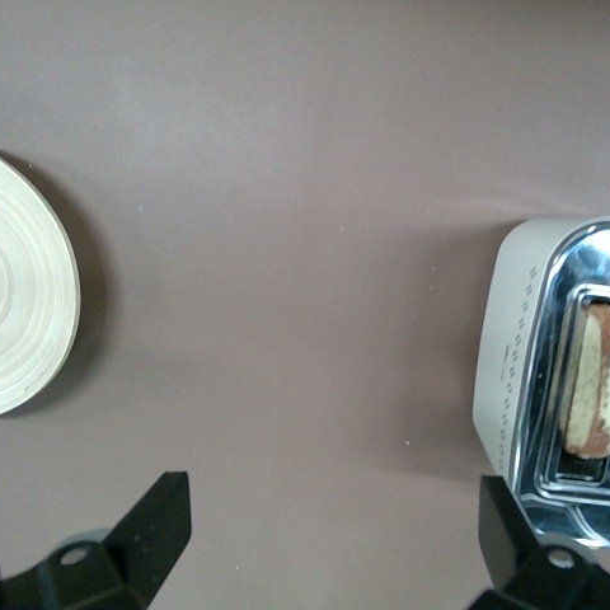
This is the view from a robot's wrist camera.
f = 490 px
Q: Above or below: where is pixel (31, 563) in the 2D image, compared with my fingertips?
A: below
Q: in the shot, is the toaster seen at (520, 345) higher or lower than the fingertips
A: higher
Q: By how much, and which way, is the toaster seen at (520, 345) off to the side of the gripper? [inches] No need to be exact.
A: right: 5 inches
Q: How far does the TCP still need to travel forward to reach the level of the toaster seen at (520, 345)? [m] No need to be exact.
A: 0.21 metres
